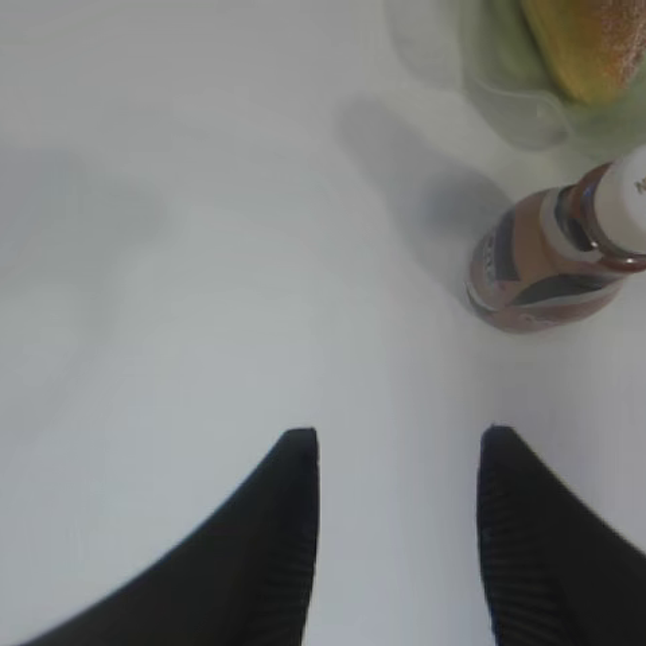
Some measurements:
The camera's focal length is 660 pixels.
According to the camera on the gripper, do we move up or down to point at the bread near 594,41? up
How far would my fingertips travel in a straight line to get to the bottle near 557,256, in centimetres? 14.6
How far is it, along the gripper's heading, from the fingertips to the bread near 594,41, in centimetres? 24.6
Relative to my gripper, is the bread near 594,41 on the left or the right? right
